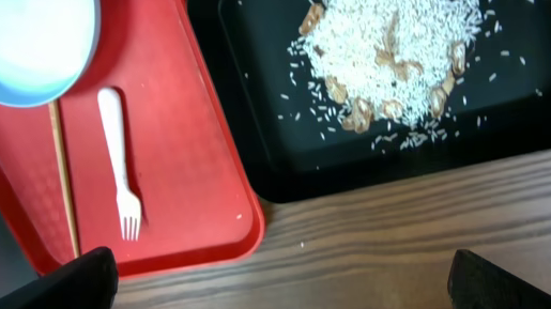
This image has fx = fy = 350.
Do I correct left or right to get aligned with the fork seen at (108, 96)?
Left

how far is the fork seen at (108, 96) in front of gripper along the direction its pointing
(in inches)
9.3 in

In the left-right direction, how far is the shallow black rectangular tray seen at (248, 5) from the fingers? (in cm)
2.9 cm left

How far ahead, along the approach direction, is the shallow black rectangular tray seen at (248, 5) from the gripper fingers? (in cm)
22.6 cm

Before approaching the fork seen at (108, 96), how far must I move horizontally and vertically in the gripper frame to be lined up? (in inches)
6.4 in left and 1.1 in down

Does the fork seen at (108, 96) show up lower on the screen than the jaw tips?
No

